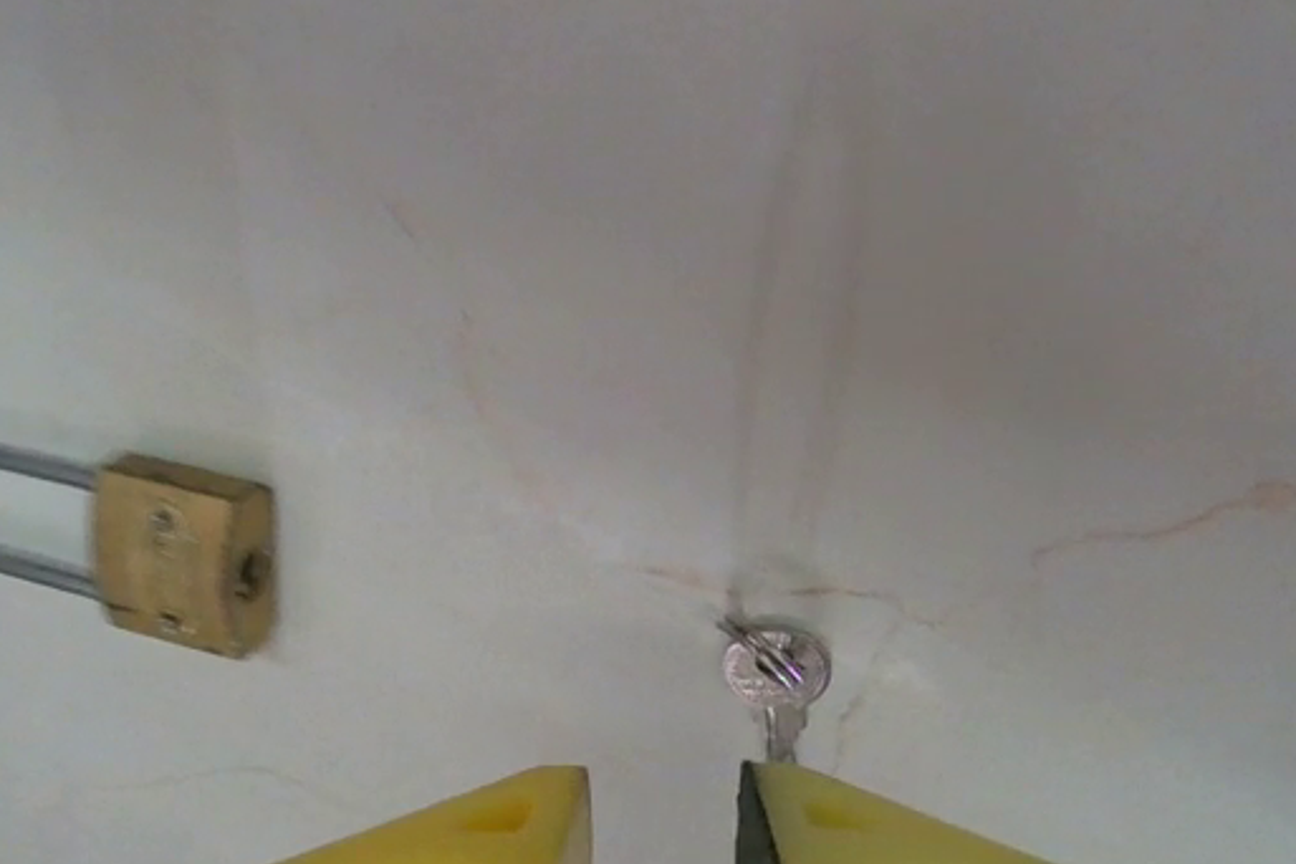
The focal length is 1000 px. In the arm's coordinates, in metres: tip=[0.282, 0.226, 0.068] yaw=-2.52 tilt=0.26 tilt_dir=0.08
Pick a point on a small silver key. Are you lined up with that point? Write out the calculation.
Small silver key: at (769, 670)
Going straight down, the gripper lands at: (752, 572)
Error right in the image ≈ 0.003 m
Error up in the image ≈ -0.017 m
Image right, in the arm's axes = (cos(yaw), sin(yaw)) = (cos(-2.52), sin(-2.52)) = (-0.813, -0.582)
Image up, in the arm's axes = (-sin(yaw), cos(yaw)) = (0.582, -0.813)
Move = error right · image right + error up · image up = 0.003 · (-0.813, -0.582) + (-0.017) · (0.582, -0.813) = (-0.012, 0.012) m
Goal = tip + move = (0.282, 0.226) + (-0.012, 0.012) = (0.270, 0.238) m
Distance to move = √((-0.012)² + 0.012²) = 0.017 m
Lined up (within 0.02 m)? 0.017 < 0.02, so yes
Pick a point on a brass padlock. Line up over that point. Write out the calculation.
Brass padlock: at (183, 554)
Going straight down, the gripper lands at: (752, 572)
Error right in the image ≈ -0.088 m
Error up in the image ≈ -0.002 m
Image right, in the arm's axes = (cos(yaw), sin(yaw)) = (cos(-2.52), sin(-2.52)) = (-0.813, -0.582)
Image up, in the arm's axes = (-sin(yaw), cos(yaw)) = (0.582, -0.813)
Move = error right · image right + error up · image up = -0.088 · (-0.813, -0.582) + (-0.002) · (0.582, -0.813) = (0.070, 0.053) m
Goal = tip + move = (0.282, 0.226) + (0.070, 0.053) = (0.352, 0.279) m
Distance to move = √(0.070² + 0.053²) = 0.088 m
Lined up already (within 0.02 m)? 0.088 ≥ 0.02, so no
